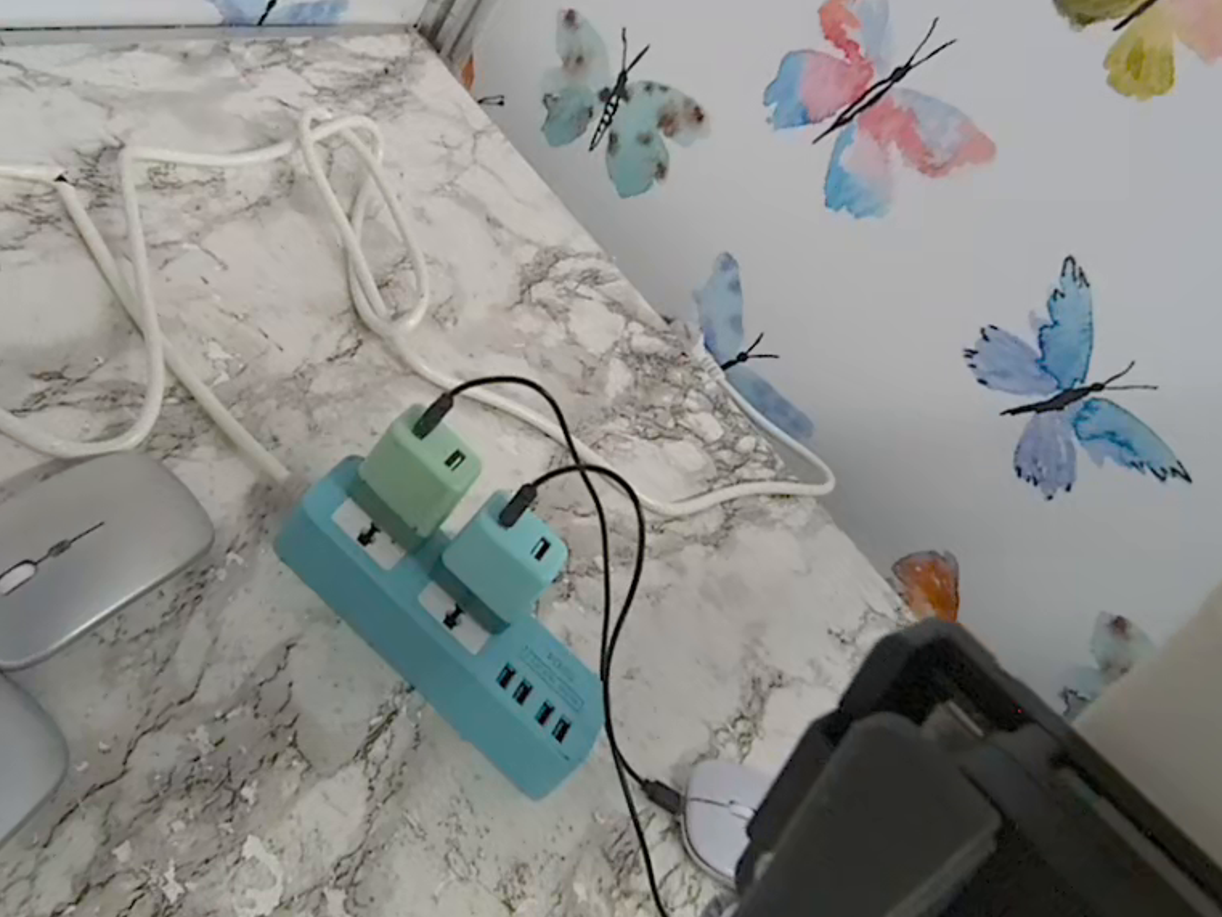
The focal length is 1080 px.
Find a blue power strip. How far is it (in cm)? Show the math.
Position in the image: (508, 683)
Endpoints: (305, 493), (585, 758)
Size in the image = sqrt((585 - 305)^2 + (758 - 493)^2) = 386 px
True size: about 15.8 cm
Distance = focal length * true size / size in the image = 1080 * 15.8 / 386 = 44.2 cm
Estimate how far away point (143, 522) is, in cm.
43.0
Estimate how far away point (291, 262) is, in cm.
59.8
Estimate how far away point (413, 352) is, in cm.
60.2
